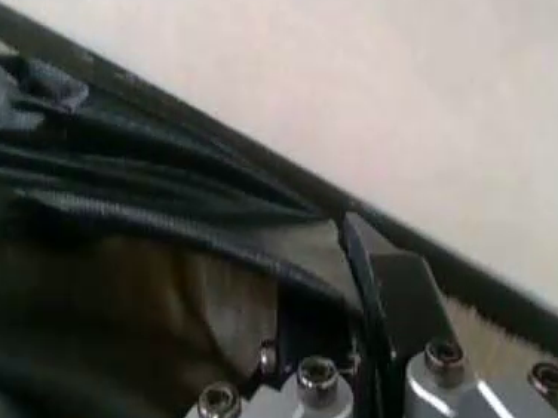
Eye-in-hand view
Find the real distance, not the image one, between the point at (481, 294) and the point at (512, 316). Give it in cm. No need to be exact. 3 centimetres
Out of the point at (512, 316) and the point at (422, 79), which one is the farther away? the point at (512, 316)
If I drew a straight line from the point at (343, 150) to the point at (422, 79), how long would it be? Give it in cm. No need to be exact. 12 centimetres
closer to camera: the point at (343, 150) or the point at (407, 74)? the point at (407, 74)
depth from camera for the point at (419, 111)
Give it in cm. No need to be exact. 41 centimetres
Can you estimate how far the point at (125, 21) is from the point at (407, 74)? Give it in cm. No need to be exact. 32 centimetres
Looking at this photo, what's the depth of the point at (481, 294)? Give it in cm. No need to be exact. 49 centimetres
